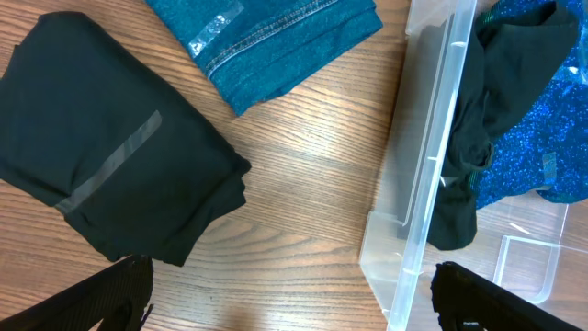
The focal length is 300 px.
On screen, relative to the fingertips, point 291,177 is higher.
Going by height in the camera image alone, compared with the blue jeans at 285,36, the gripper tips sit lower.
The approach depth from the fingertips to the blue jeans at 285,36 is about 23.4 cm.
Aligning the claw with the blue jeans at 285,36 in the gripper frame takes 0.9 cm left and 5.9 cm up.
